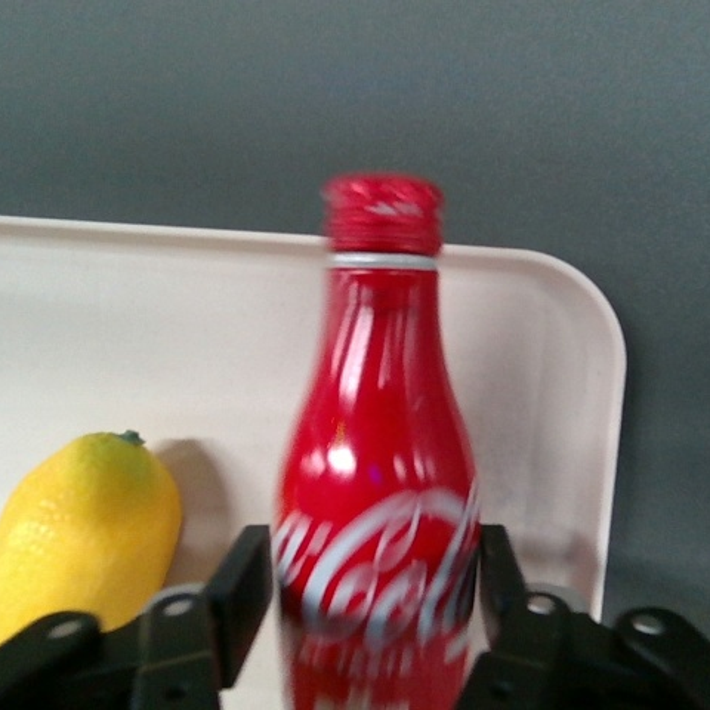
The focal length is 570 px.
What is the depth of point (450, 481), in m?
0.117
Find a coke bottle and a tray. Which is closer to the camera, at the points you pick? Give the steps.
Coke bottle: at (377, 502), depth ≈ 11.1 cm
Tray: at (68, 329), depth ≈ 22.1 cm
Compare the depths: 11.1 < 22.1
Answer: coke bottle
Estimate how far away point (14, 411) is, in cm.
22.2
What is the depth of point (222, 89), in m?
0.221
